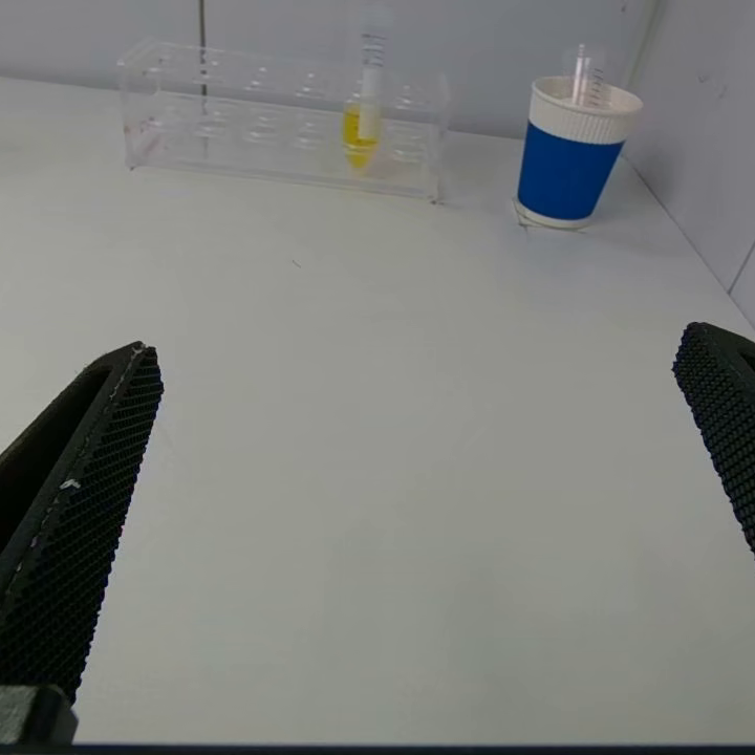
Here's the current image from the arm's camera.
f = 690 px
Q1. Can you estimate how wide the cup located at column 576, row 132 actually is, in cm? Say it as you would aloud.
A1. Six centimetres.

